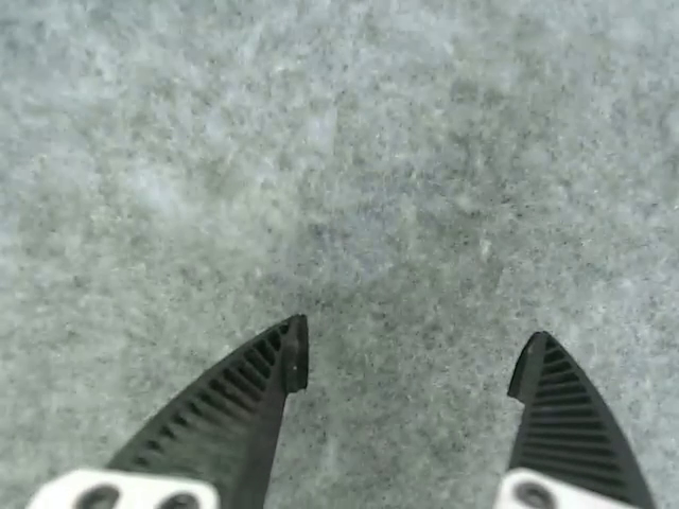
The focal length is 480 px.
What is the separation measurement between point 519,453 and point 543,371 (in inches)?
1.15

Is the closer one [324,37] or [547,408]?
[547,408]

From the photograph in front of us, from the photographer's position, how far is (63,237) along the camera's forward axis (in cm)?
12.3

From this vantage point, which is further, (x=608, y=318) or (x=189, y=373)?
(x=608, y=318)

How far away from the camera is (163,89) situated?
0.427ft

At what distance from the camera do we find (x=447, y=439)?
5.57 inches

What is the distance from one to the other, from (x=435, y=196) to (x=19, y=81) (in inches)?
4.58

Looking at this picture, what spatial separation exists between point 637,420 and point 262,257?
0.131 meters

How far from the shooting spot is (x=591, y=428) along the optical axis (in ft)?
0.298

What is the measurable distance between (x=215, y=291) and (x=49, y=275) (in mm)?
41

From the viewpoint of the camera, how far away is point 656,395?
0.517 ft

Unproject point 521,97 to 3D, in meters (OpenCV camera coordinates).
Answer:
(0.055, -0.051, 0.154)

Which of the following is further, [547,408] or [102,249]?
[102,249]

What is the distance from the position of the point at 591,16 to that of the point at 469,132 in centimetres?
6.3

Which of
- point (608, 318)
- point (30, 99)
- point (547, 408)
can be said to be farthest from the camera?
point (608, 318)

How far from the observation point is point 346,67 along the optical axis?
0.466ft

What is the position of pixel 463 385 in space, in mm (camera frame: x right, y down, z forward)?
(34, 39, 144)

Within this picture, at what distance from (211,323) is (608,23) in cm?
16.3

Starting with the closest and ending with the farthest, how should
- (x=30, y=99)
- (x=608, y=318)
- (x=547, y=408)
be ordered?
(x=547, y=408), (x=30, y=99), (x=608, y=318)

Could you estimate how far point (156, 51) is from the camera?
5.13 inches

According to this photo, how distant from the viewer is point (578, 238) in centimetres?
15.5

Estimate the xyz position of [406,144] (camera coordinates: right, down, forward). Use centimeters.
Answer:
(1.7, -3.3, 14.4)

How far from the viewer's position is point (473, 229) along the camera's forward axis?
0.484 feet
